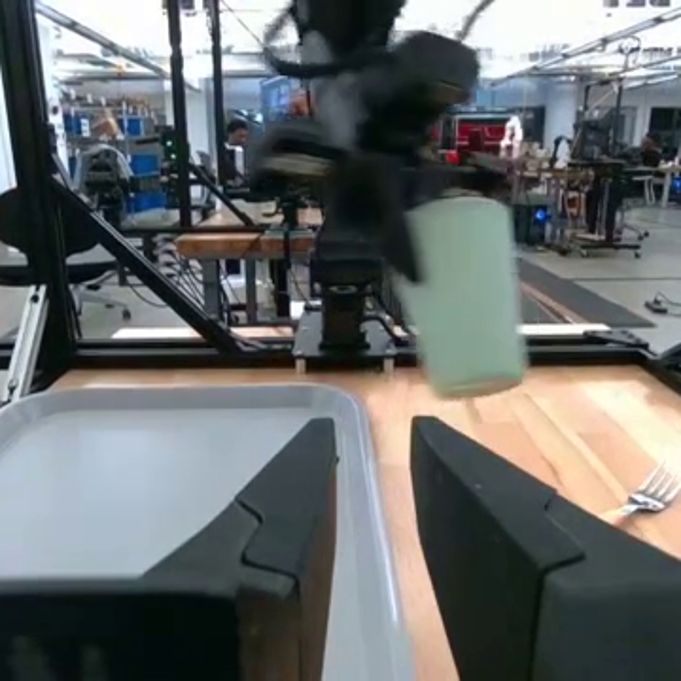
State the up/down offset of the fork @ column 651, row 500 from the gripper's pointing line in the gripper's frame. 21.5 cm down
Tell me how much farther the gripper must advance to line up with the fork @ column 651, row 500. 29.0 cm
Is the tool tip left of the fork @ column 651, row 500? Yes
